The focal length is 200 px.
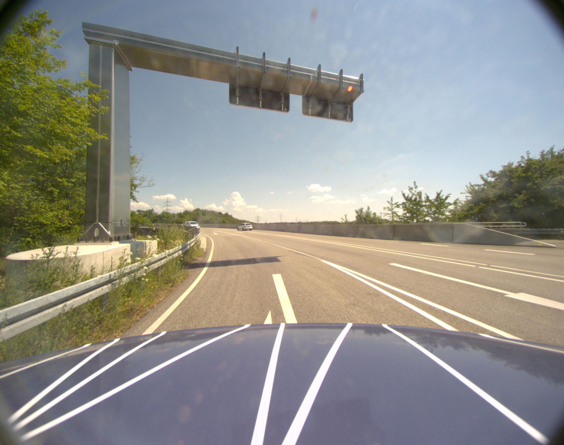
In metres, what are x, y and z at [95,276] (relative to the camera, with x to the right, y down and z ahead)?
(-4.71, 1.31, 4.97)

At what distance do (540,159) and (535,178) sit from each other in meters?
2.02

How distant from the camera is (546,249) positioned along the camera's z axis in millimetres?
8924

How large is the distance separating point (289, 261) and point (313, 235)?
14.1 metres

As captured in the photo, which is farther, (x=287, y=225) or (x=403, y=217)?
(x=287, y=225)

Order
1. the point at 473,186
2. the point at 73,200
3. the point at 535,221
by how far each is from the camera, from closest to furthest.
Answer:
1. the point at 73,200
2. the point at 535,221
3. the point at 473,186

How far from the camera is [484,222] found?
14162 millimetres

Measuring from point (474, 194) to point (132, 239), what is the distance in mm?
24008

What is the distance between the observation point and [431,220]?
18.6 metres

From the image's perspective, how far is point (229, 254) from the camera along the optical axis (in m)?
10.9

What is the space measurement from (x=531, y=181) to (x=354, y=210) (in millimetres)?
13603

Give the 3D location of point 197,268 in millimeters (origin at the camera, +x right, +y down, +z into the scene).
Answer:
(-3391, 1722, 7798)

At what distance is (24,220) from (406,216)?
2642 centimetres

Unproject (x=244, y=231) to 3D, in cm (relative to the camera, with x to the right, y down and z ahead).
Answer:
(-665, 122, 3367)

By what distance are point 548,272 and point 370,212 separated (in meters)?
18.1

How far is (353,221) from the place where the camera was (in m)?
25.7

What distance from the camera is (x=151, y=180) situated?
1429 centimetres

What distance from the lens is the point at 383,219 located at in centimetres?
2398

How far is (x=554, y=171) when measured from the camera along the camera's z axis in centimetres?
1317

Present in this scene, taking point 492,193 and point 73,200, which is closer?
point 73,200

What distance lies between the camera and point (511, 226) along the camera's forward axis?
1317cm

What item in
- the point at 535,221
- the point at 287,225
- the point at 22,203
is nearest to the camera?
the point at 22,203

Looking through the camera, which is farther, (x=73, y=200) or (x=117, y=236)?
(x=73, y=200)
